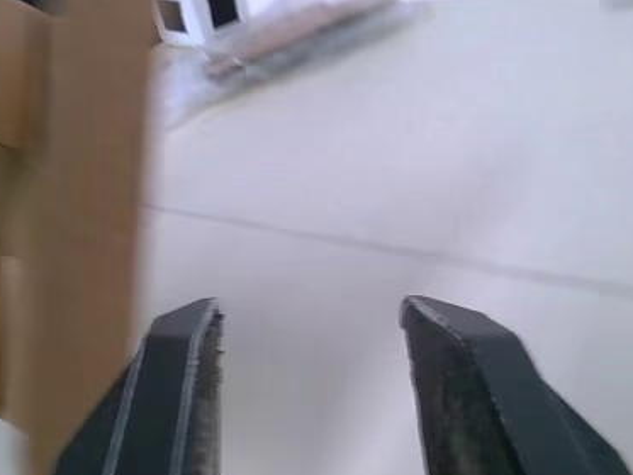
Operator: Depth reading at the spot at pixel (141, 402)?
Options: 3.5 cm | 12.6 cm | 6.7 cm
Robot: 6.7 cm
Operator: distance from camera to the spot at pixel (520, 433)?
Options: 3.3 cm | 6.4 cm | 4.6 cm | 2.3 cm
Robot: 6.4 cm
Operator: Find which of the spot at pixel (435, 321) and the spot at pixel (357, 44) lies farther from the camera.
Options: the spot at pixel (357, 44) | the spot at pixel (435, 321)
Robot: the spot at pixel (357, 44)
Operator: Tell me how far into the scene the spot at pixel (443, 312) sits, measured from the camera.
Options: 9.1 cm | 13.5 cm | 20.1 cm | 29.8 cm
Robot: 9.1 cm
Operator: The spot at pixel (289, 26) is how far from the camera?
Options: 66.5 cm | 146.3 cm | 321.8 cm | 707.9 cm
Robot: 66.5 cm
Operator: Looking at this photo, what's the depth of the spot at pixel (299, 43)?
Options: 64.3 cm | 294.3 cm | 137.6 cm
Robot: 64.3 cm
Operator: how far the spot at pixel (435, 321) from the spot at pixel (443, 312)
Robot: 0.4 cm
